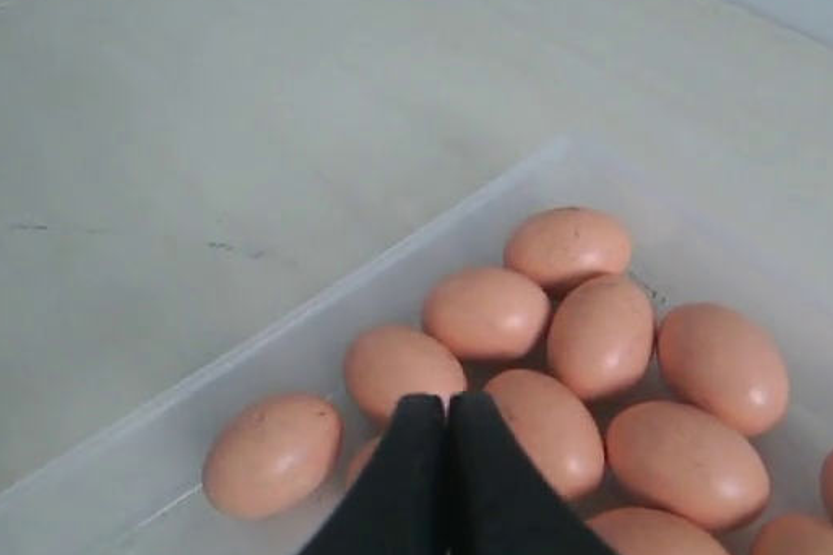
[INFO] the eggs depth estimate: 286 mm
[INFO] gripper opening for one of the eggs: 38 mm
